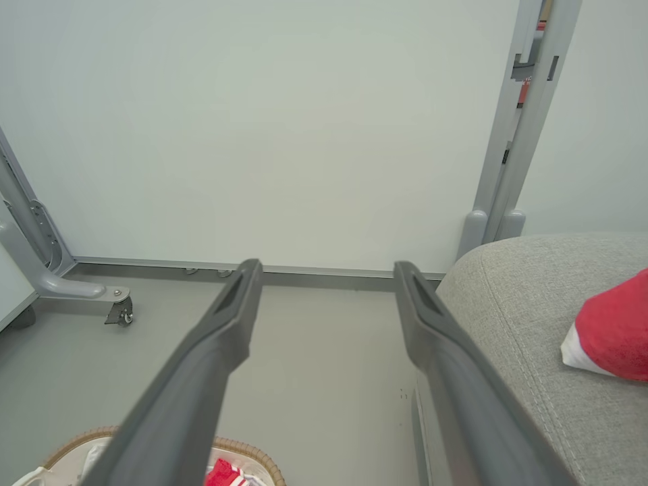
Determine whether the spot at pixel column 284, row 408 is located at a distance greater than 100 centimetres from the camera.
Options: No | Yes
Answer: No
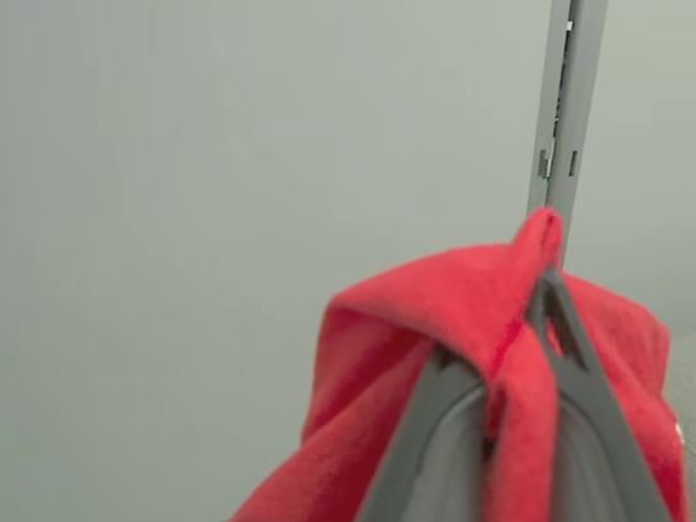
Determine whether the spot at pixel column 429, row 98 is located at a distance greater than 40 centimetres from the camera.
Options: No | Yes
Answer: Yes
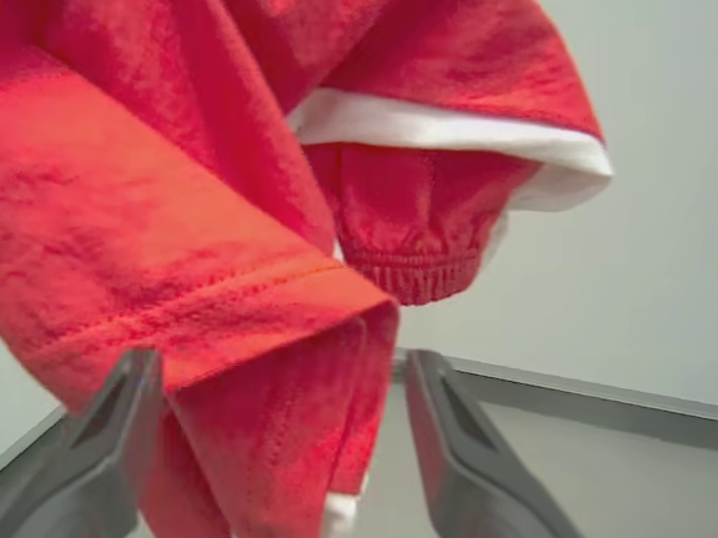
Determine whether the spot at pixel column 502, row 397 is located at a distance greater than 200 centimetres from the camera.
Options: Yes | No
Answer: No
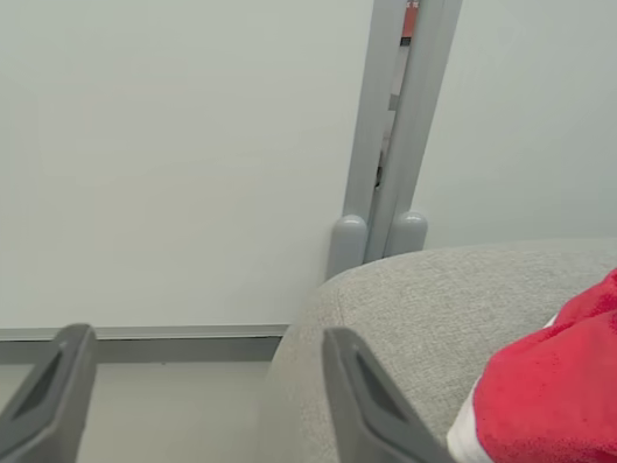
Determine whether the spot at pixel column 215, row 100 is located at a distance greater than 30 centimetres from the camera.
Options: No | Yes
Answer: Yes
